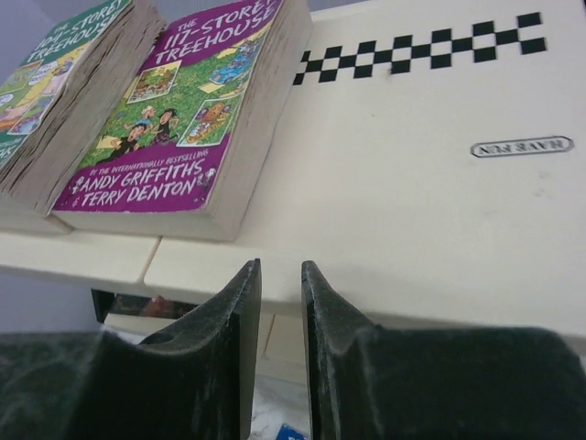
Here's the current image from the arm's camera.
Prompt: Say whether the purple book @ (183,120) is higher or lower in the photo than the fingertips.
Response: higher

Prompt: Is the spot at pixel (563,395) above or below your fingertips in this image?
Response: below

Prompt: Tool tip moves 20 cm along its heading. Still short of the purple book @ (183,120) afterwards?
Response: no

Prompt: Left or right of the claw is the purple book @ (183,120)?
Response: left

